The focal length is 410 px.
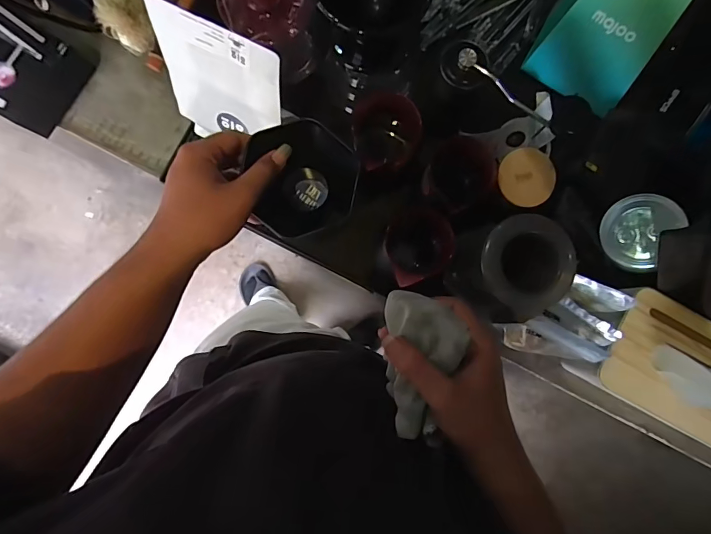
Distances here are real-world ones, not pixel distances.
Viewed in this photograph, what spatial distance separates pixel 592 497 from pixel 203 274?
1.63m

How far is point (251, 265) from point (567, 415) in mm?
1173

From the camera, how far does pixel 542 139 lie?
52.9cm

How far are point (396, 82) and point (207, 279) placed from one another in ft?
3.47

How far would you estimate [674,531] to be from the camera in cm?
131.4

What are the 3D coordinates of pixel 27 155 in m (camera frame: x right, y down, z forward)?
(-1.019, -0.349, 1.424)

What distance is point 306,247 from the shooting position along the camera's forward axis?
0.53m

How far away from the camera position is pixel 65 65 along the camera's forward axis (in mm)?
541

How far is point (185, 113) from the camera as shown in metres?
0.52

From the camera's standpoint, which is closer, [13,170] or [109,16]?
[109,16]

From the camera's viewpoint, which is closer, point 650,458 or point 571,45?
point 571,45

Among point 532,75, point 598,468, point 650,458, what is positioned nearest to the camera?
point 532,75

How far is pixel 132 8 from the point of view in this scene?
1.427 ft

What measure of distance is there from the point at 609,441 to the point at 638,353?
1.25 metres

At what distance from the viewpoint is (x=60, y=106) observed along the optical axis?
55.5 cm

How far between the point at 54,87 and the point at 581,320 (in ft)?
2.20

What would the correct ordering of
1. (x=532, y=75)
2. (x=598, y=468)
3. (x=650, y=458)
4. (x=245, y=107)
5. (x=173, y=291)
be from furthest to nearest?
(x=598, y=468), (x=650, y=458), (x=532, y=75), (x=245, y=107), (x=173, y=291)

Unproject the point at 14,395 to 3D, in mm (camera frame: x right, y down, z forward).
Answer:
(-226, 86, 305)

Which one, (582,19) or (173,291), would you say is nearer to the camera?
(173,291)

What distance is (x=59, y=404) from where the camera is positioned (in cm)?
31.8

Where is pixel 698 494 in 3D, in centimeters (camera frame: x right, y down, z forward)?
(112.1, 74.4, 123.2)

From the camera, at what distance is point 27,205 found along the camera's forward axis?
138.9 cm

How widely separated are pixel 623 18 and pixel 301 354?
0.54 metres
